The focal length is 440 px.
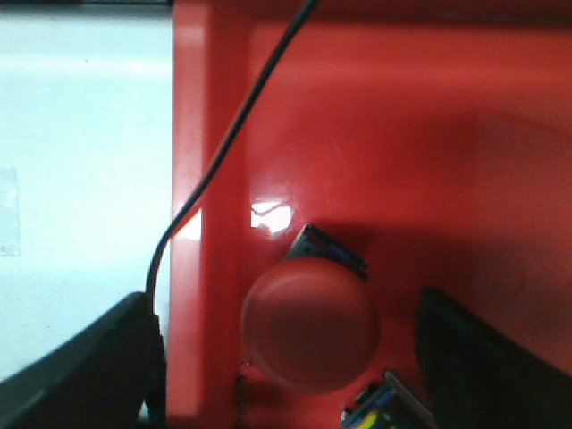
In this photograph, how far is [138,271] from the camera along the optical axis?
7.83 inches

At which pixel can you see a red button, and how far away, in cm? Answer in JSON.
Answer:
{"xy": [310, 335], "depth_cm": 11.8}

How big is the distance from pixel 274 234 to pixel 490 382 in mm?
122

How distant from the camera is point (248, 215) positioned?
7.48 inches

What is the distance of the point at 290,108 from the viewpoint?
18.9 centimetres

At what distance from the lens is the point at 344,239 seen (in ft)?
0.629

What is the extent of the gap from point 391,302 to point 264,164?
0.082 meters

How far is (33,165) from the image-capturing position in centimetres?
19.9

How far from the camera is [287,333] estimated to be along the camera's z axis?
118 millimetres

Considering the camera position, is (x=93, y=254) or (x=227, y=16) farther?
(x=93, y=254)

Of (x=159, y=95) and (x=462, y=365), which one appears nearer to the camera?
(x=462, y=365)

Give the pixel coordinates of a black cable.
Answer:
(215, 164)

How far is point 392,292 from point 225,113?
104 mm

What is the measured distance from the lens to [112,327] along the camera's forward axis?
93 millimetres

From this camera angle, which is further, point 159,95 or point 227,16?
point 159,95

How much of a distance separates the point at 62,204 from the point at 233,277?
8.6 centimetres

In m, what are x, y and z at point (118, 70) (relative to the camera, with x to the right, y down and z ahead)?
(-0.072, -0.059, 0.194)

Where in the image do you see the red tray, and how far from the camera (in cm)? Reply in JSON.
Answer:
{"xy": [429, 134], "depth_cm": 18.8}

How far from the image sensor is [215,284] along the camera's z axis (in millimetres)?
171

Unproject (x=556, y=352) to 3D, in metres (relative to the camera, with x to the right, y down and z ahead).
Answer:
(0.118, 0.064, 0.191)
